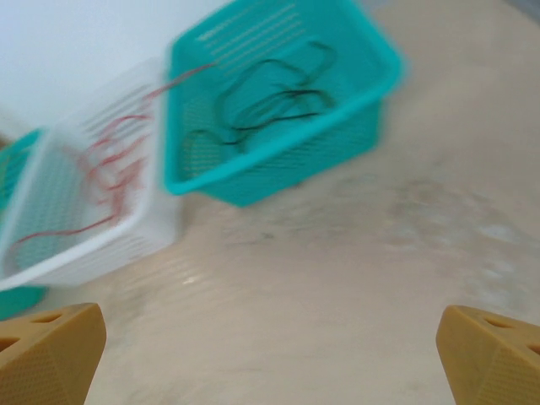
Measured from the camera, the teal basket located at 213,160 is 17.6 inches away.
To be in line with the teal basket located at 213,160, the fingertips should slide 3.1 inches left.
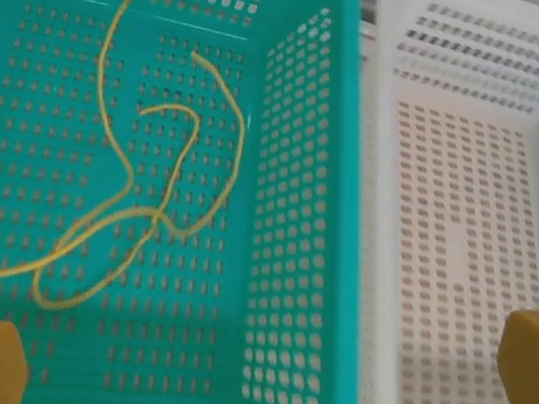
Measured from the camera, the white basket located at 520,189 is 17.8 inches away.
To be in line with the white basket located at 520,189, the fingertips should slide 9.4 inches right.
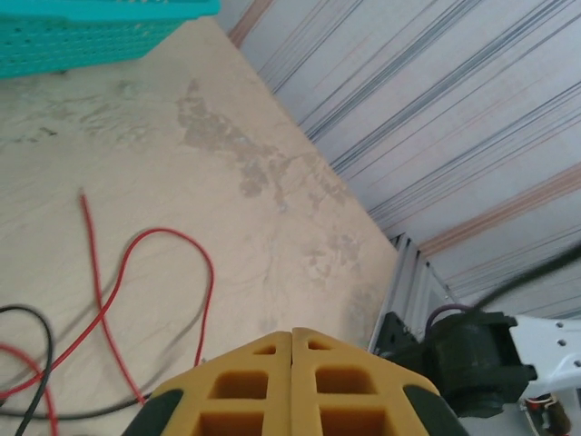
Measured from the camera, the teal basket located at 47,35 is 9.7 inches away.
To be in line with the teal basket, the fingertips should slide 6.7 inches left.
